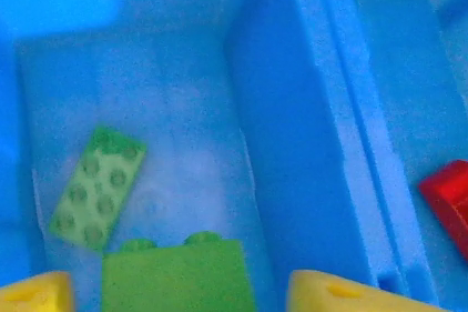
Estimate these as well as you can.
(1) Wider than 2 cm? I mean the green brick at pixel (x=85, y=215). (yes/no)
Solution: yes
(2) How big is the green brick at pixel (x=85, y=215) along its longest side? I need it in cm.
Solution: 6.3
